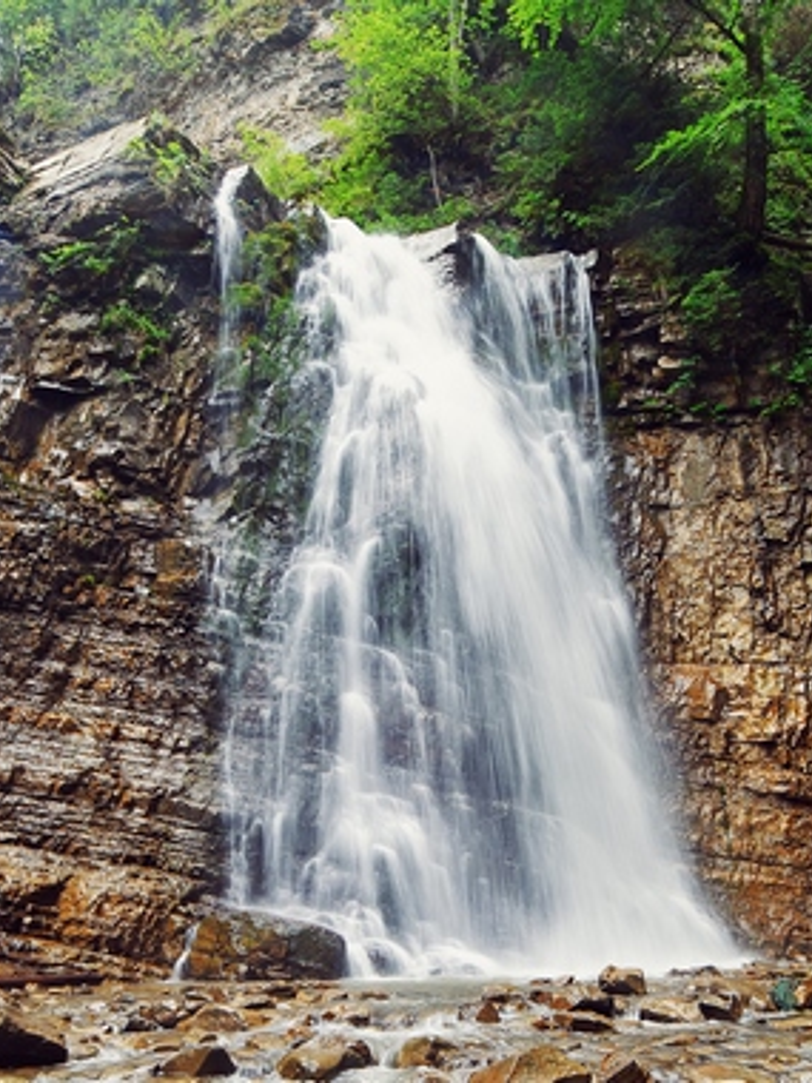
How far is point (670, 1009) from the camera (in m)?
5.920
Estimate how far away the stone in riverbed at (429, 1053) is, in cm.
491.2
